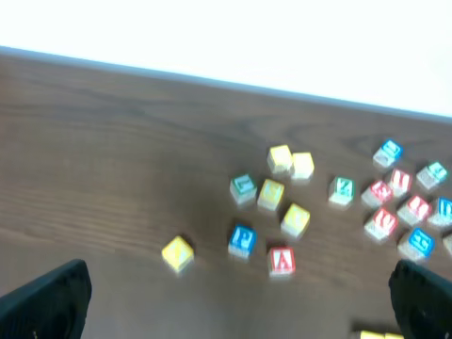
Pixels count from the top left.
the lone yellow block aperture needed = 34 mm
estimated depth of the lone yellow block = 389 mm
